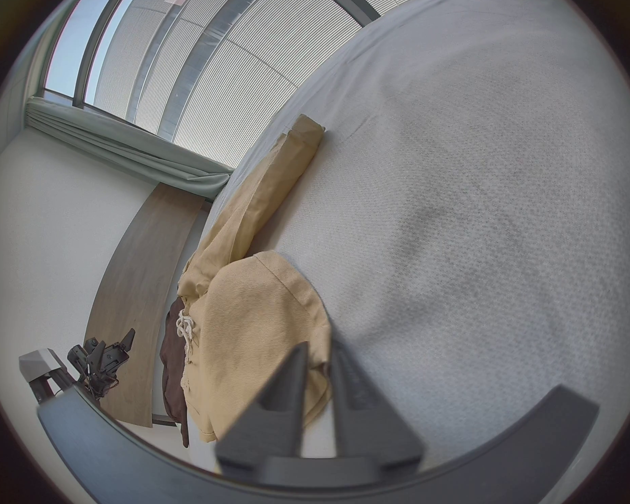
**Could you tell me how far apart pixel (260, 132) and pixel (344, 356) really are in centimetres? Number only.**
130.4

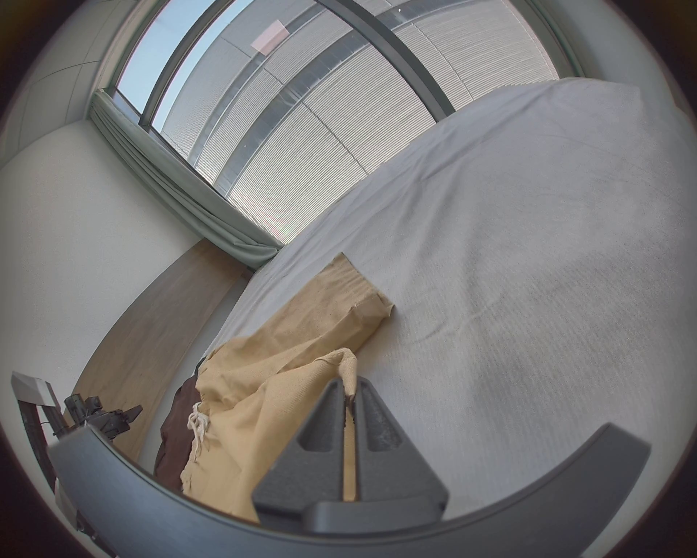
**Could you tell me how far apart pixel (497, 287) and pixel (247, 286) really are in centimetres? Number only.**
131.7

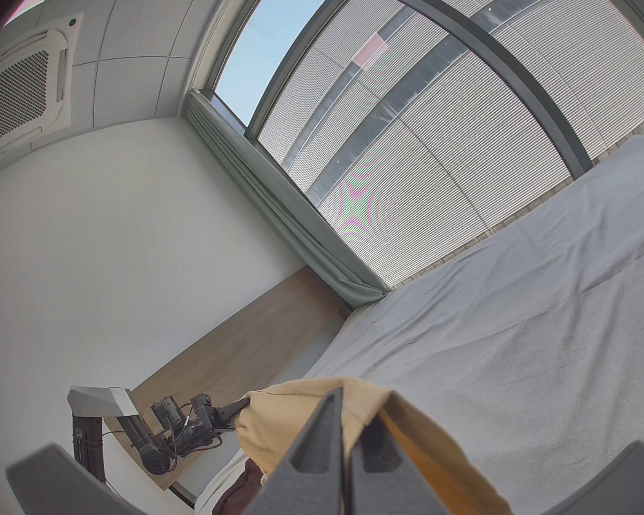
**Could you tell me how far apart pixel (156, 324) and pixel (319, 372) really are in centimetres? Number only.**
82.7

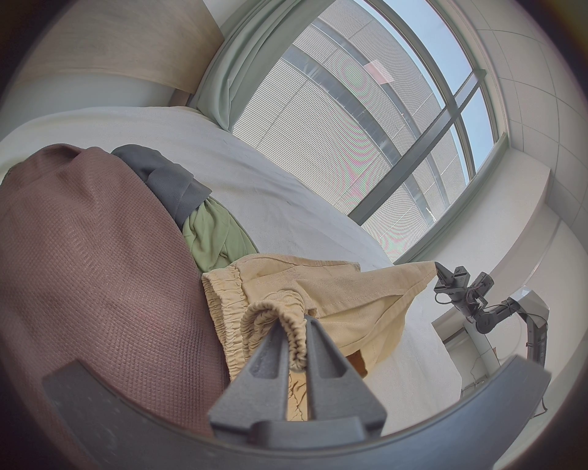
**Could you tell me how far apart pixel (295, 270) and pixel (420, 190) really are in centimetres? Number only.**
179.4

